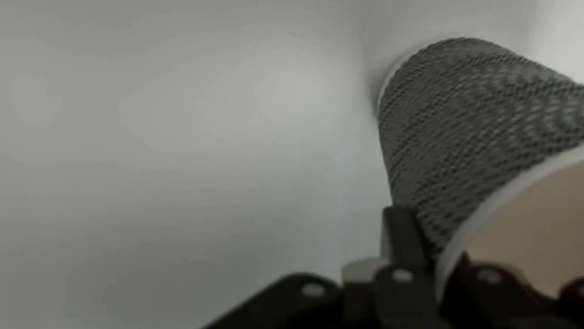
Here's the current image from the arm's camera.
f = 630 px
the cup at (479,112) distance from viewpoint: 17 cm
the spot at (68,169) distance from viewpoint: 27 cm
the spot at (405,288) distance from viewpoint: 12 cm
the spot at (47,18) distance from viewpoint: 24 cm
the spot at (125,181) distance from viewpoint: 27 cm
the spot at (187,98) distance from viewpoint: 26 cm
